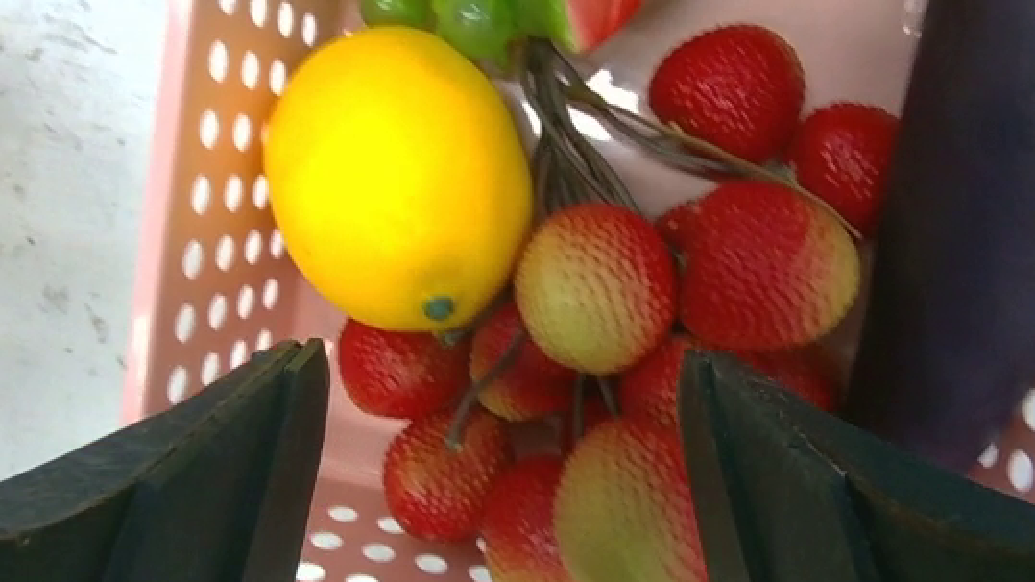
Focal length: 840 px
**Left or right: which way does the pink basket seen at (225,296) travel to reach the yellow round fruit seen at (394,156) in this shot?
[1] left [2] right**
[2]

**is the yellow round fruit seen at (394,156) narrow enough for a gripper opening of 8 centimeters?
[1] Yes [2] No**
[1]

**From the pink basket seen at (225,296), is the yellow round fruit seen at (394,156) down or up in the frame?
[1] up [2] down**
[1]

